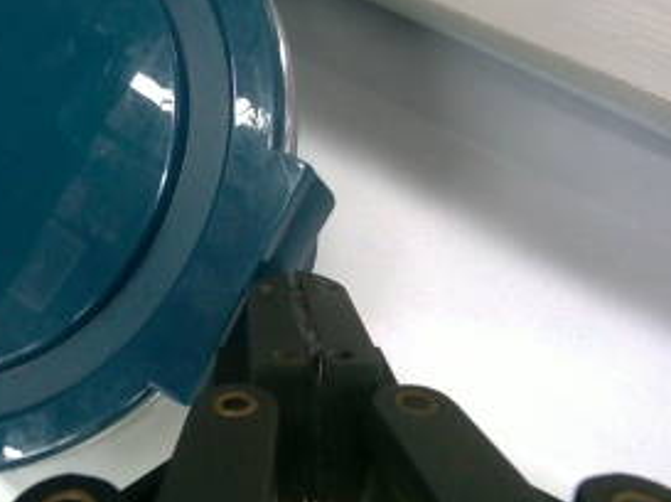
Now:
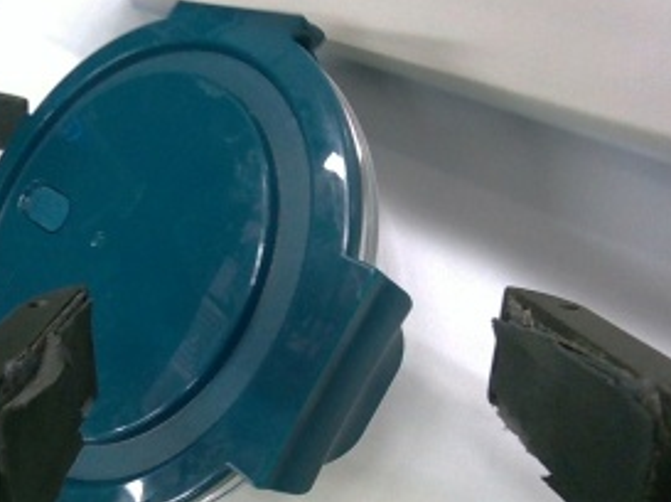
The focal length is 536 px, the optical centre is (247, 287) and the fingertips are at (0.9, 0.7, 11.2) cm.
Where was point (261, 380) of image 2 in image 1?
[182, 287]
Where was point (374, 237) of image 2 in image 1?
[294, 131]
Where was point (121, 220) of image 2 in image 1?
out of view
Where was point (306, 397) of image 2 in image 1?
[236, 302]
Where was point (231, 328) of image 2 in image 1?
[140, 235]
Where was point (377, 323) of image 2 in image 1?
[303, 223]
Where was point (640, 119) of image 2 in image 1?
[517, 28]
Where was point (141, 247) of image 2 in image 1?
[13, 137]
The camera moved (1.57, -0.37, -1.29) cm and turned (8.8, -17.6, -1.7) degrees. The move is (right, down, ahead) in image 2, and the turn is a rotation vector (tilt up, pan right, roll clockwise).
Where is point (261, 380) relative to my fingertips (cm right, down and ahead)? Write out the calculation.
In image 1: (182, 287)
Lens distortion: small
Corrected for the turn = (182, 287) rotated by (-8.8, 17.6, 1.7) degrees = (347, 372)
Shift in x = 347 - 261 = 86 px
Pixels from centre = 347 - 247 = 100 px
Depth = (focal length * move right - pixels from centre * move ahead) / shift = (536 * 1.57 - 100 * (-1.29)) / 86 = (841.52 - (-129)) / 86 = 970.52 / 86 = 11.3 cm
Right of the camera = (x - centre x) * depth / focal length = (261 - 247) * 11.3 / 536 = 0.3 cm
Down from the camera = (y - centre y) * depth / focal length = (380 - 287) * 11.3 / 536 = 2.0 cm
Offset = (right, down, depth) - fingertips = (0.3, 2.0, 11.3) - (0.9, 0.7, 11.2) = (-0.6, 1.3, 0.1) cm
If I closed now, would that point be between the fingertips? maybe
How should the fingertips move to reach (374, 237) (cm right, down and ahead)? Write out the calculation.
In image 1: (294, 131)
Lens distortion: small
Corrected for the turn = (294, 131) rotated by (-8.8, 17.6, 1.7) degrees = (470, 213)
Shift in x = 470 - 374 = 96 px
Pixels from centre = 470 - 247 = 223 px
Depth = (focal length * move right - pixels from centre * move ahead) / shift = (536 * 1.57 - 223 * (-1.29)) / 96 = (841.52 - (-287.67)) / 96 = 1129.19 / 96 = 11.8 cm
Right of the camera = (x - centre x) * depth / focal length = (374 - 247) * 11.8 / 536 = 2.8 cm
Down from the camera = (y - centre y) * depth / focal length = (237 - 287) * 11.8 / 536 = -1.1 cm
Offset = (right, down, depth) - fingertips = (2.8, -1.1, 11.8) - (0.9, 0.7, 11.2) = (1.9, -1.8, 0.6) cm
If I closed now, would that point be between the fingertips? maybe
